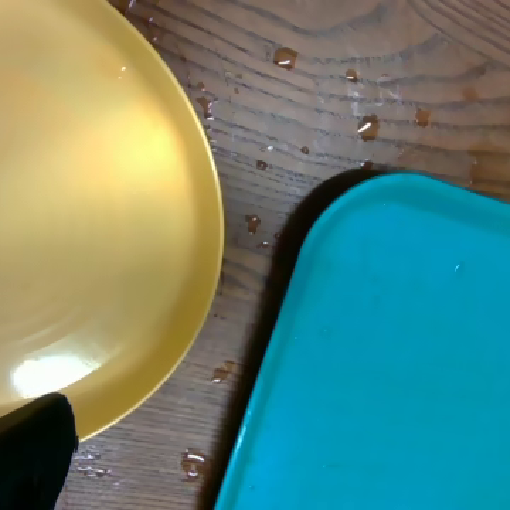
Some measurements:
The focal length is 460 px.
Operator: What is the up/down distance the TCP must travel in the tool frame to align with the plate at (31, 203)?
Robot: 1.4 centimetres up.
Operator: So is the plate at (31, 203) left of the fingers, or right of them?
Robot: Left.
Operator: The plate at (31, 203) is how far from the camera?
Robot: 17.5 centimetres.
